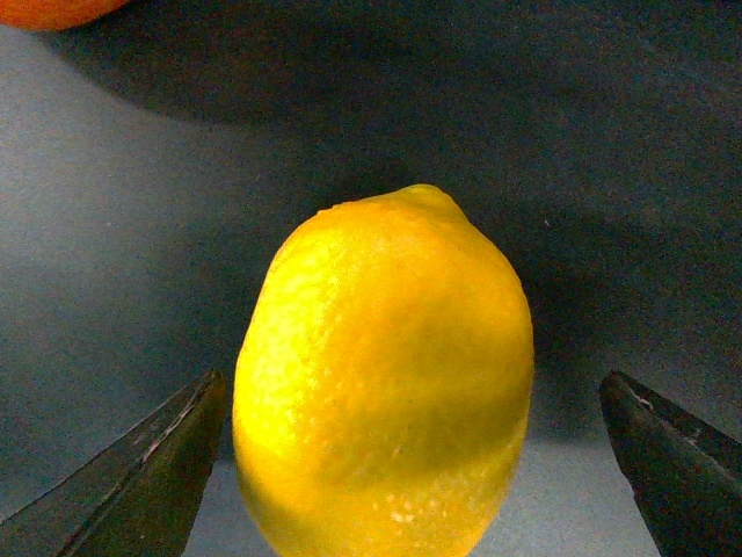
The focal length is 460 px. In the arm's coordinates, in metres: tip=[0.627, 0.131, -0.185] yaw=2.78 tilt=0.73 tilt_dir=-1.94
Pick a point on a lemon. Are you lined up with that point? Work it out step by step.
Lemon: pixel (383, 371)
Spot straight below the gripper: (407, 387)
Gap right in the picture ≈ -0.007 m
Gap up in the picture ≈ 0.003 m
Picture right, in the arm's axes = (cos(yaw), sin(yaw)) = (cos(2.78), sin(2.78)) = (-0.935, 0.354)
Picture up, in the arm's axes = (-sin(yaw), cos(yaw)) = (-0.354, -0.935)
Move = gap right · picture right + gap up · picture up = -0.007 · (-0.935, 0.354) + 0.003 · (-0.354, -0.935) = (0.005, -0.005) m
Goal = tip + move = (0.627, 0.131) + (0.005, -0.005) = (0.632, 0.126) m
Length of the move = √(0.005² + (-0.005)²) = 0.007 m
Lined up (within 0.02 m)? 0.007 < 0.02, so yes
